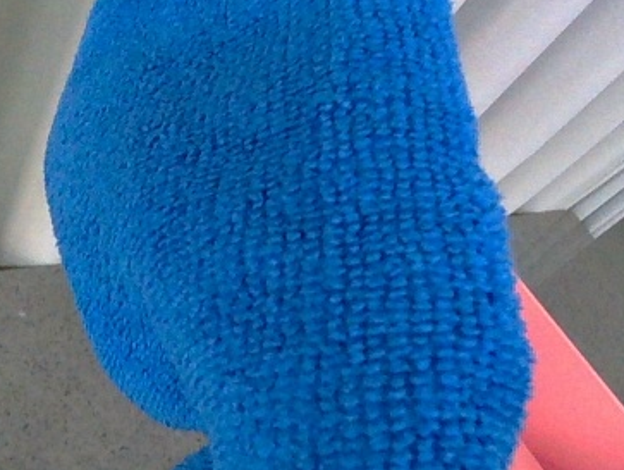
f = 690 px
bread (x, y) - bread not found
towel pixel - [308, 276]
